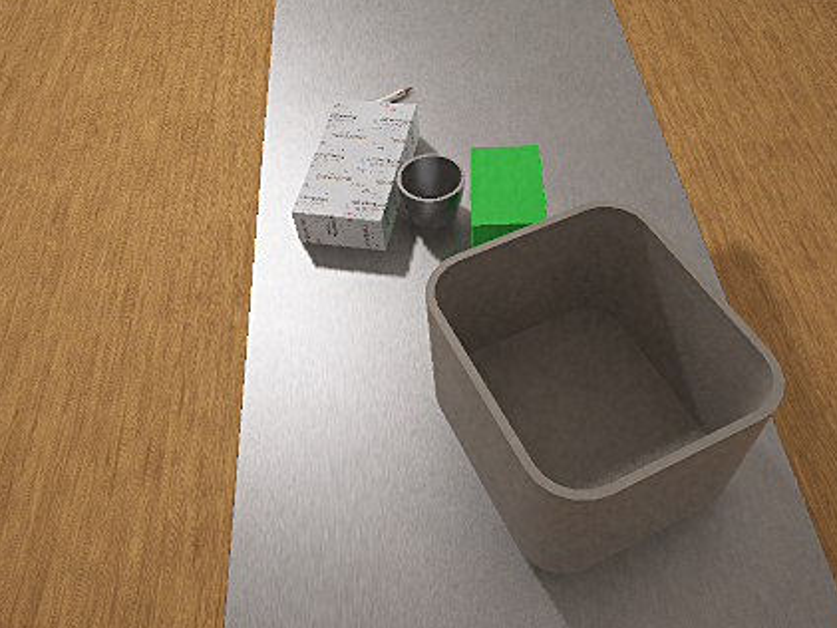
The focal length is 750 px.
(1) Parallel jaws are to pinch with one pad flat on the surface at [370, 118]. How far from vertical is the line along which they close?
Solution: 0 degrees
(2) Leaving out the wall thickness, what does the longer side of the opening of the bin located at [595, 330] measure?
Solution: 22.9 cm
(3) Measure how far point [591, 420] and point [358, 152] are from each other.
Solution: 41.7 cm
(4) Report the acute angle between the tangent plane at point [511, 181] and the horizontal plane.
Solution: 0 degrees
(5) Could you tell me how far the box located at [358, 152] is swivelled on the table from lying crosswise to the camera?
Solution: 79 degrees
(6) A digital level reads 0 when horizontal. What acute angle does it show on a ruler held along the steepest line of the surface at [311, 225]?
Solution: 89 degrees
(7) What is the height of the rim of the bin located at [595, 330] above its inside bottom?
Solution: 14.9 cm
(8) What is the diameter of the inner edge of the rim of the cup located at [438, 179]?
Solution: 6.9 cm
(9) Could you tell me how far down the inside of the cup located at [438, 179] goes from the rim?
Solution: 5.3 cm
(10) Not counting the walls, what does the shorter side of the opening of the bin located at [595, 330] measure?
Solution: 19.9 cm
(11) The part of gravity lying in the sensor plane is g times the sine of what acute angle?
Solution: 37 degrees
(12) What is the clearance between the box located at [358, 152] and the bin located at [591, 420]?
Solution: 16.7 cm
